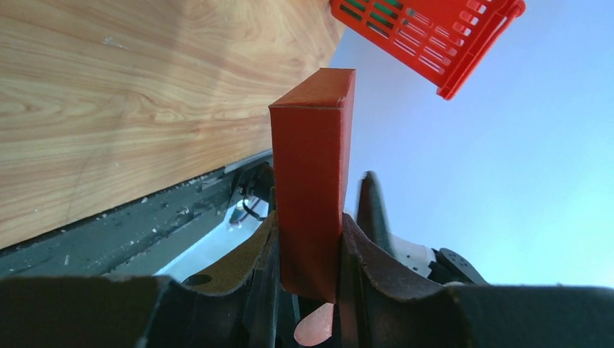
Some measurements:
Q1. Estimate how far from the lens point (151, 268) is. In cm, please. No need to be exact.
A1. 34 cm

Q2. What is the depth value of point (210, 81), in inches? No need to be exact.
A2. 11 in

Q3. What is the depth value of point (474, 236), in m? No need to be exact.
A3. 0.83 m

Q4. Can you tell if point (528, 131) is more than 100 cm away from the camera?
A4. Nope

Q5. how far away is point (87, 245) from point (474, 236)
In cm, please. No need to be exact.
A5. 86 cm

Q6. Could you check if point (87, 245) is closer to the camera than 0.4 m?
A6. Yep

